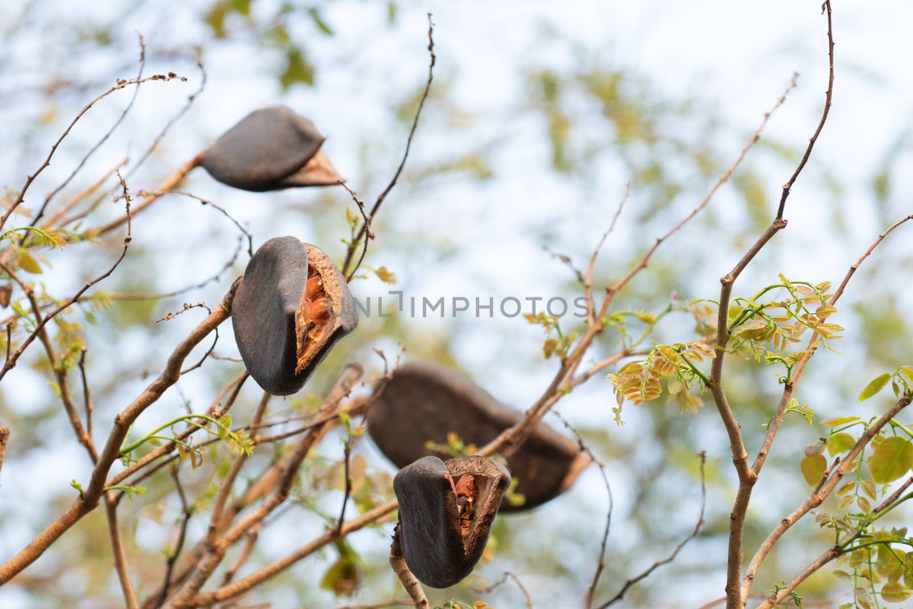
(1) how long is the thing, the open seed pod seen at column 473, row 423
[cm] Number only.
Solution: 10.8
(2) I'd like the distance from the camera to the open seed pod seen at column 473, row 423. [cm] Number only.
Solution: 67.3
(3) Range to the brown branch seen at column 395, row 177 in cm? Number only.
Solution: 58.2
